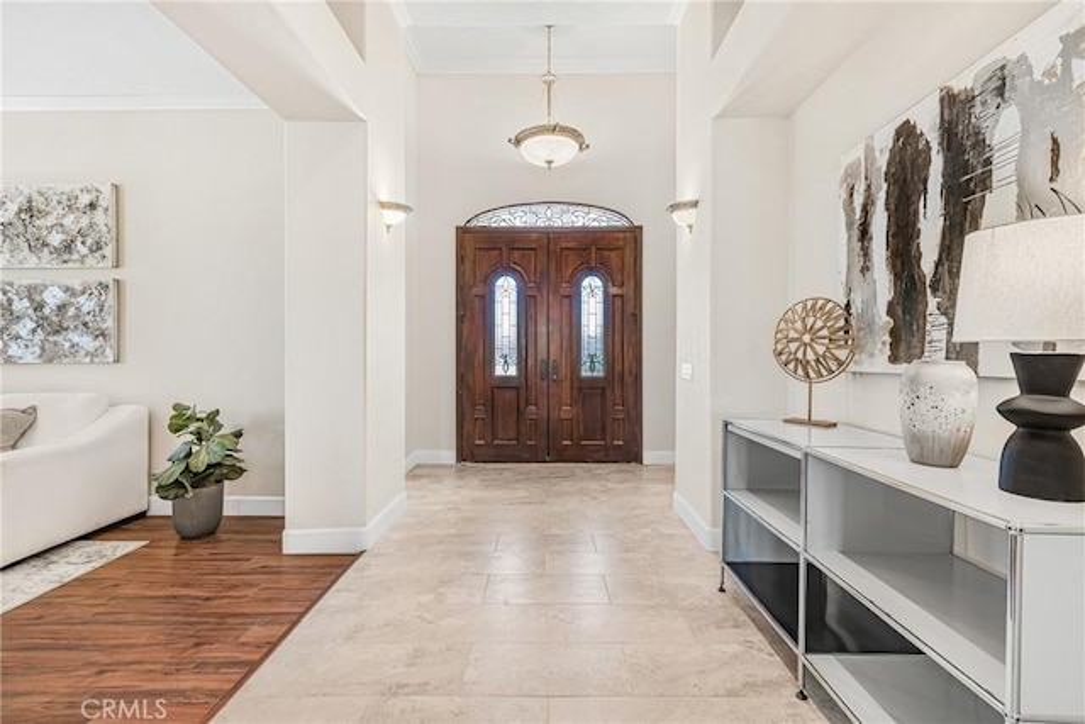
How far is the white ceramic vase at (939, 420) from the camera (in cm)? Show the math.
Edge pixels: (939, 359), (939, 467)
Physical span ≈ 32.5 cm
Span in pixels = 467 - 359 = 108 px
Focal length ≈ 580 px
Distance from the camera = focal length · physical span / span in pixels = 580 · 32.5 / 108 = 174.5 cm
